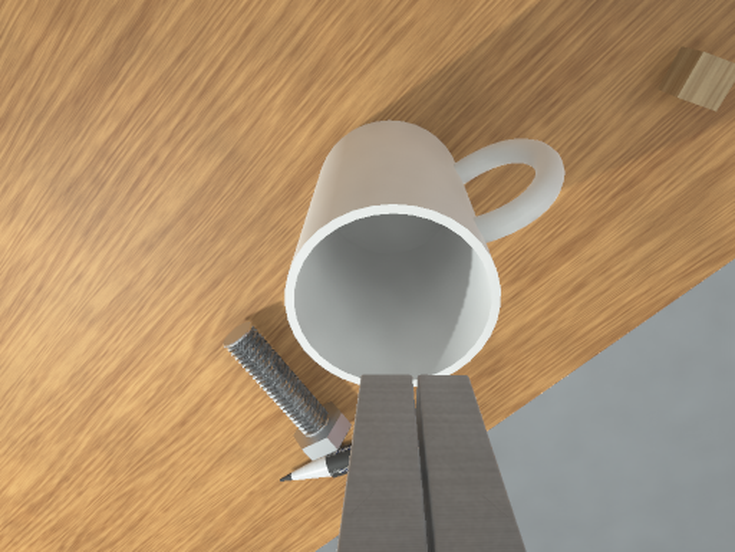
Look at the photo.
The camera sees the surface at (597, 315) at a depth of 12.2 inches.
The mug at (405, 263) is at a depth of 10.9 inches.
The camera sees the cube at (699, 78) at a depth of 9.0 inches.
